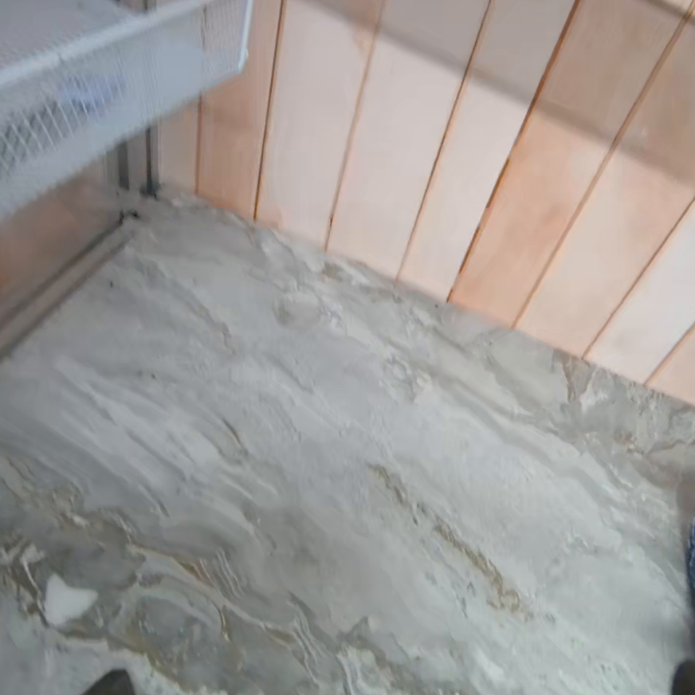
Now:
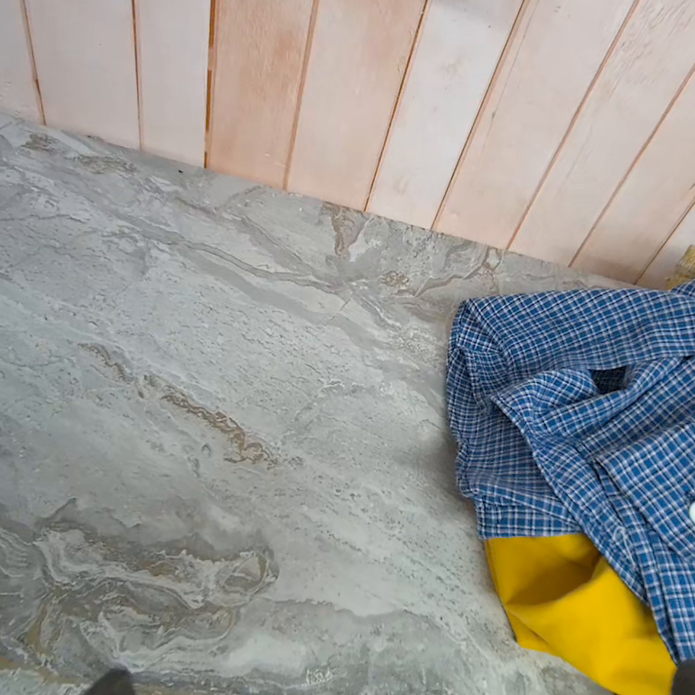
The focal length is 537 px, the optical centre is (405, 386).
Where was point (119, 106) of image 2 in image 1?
[392, 244]
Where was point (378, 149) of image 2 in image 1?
[613, 308]
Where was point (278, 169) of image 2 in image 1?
[512, 311]
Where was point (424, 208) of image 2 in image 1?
[643, 364]
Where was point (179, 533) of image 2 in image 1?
[452, 674]
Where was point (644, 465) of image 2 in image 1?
out of view
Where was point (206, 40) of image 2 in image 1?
[485, 203]
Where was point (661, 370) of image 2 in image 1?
out of view
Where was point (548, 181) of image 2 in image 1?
out of view
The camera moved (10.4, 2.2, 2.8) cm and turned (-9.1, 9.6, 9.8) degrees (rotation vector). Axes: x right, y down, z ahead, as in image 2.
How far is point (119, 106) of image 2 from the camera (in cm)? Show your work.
In image 1: (392, 244)
Lens distortion: small, but non-square pixels can throw off triangulation
Depth: about 40.7 cm
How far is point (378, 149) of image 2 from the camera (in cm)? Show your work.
In image 1: (613, 308)
Lens distortion: small, but non-square pixels can throw off triangulation
Depth: about 44.0 cm
